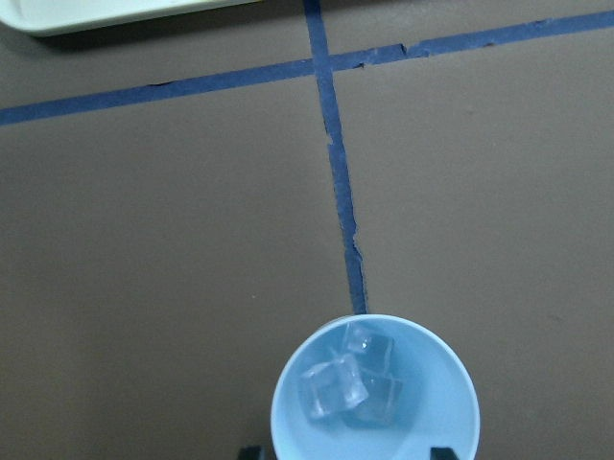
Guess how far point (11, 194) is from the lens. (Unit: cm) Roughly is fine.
26 cm
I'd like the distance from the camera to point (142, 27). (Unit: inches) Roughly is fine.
10 in
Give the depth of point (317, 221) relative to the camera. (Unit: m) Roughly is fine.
0.25 m
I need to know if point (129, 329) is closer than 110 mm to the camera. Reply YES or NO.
NO
